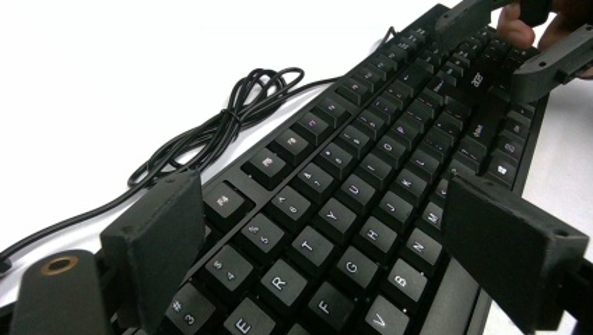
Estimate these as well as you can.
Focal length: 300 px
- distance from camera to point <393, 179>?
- Depth: 0.160 meters.
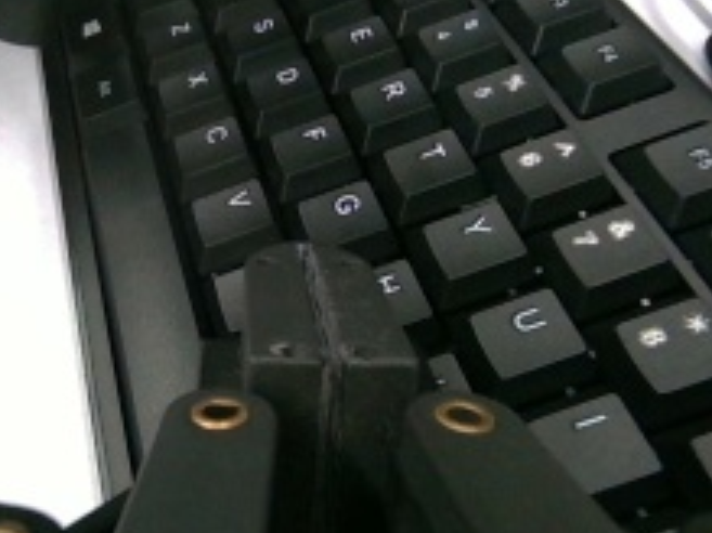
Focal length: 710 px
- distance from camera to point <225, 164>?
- Depth: 0.144 meters.
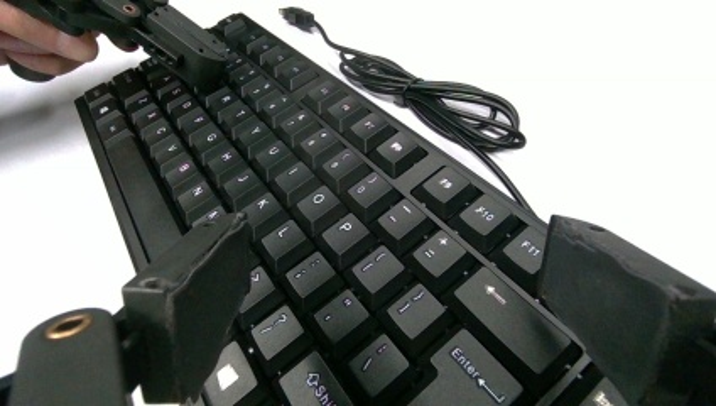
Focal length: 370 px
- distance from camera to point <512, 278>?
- Depth: 0.117 meters.
